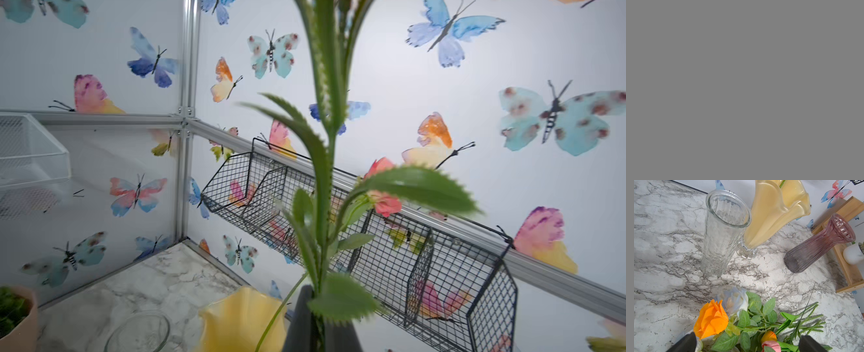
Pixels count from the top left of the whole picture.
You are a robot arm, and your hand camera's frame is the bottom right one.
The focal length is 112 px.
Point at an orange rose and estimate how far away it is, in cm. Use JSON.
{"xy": [712, 319], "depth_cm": 19.0}
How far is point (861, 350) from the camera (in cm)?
48.2
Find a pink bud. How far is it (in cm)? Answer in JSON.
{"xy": [770, 345], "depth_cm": 23.8}
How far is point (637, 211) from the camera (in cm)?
31.8
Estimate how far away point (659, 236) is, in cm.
31.5
